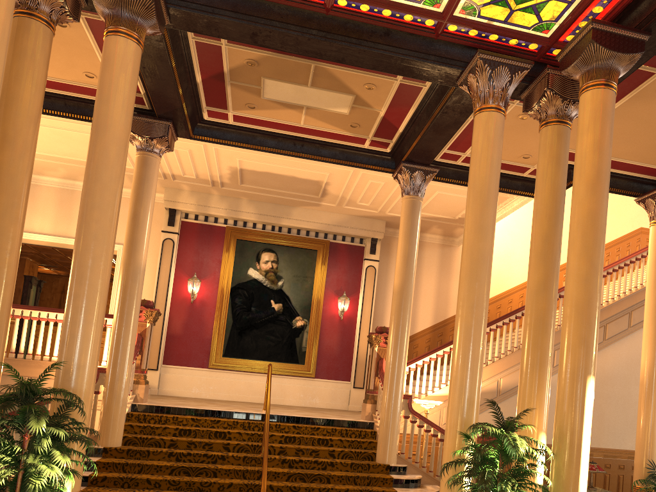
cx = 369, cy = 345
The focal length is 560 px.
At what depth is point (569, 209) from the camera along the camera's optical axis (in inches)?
620

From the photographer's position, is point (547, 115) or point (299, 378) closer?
point (547, 115)

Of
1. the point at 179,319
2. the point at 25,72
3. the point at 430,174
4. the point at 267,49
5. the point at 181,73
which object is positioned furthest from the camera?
the point at 179,319

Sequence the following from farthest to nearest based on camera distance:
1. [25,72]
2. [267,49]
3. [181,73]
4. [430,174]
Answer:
[430,174] → [181,73] → [267,49] → [25,72]

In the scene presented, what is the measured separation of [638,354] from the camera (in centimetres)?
1166

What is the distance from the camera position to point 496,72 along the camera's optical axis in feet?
20.2

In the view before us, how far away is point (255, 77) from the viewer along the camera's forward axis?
7613mm

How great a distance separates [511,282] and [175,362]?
29.4 feet

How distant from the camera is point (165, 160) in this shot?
11177 millimetres

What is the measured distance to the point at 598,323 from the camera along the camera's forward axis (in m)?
5.45

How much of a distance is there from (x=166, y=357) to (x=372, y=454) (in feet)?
20.9

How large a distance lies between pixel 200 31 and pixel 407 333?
5.14m

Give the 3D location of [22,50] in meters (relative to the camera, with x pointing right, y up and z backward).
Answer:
(-3.32, 2.77, -5.24)

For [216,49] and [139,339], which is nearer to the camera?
[216,49]

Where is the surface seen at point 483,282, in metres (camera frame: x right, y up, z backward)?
(1.21, 0.68, -6.09)

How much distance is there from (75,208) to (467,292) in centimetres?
1094

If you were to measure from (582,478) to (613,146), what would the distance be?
5.76 m

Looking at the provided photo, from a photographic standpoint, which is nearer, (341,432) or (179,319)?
(341,432)

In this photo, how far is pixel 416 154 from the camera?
8.89m

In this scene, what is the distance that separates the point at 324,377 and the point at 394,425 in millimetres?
5016

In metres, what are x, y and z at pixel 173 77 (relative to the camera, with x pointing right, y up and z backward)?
(-2.61, 3.47, -7.22)

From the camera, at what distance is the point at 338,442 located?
9.39m

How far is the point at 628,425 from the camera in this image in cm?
1153
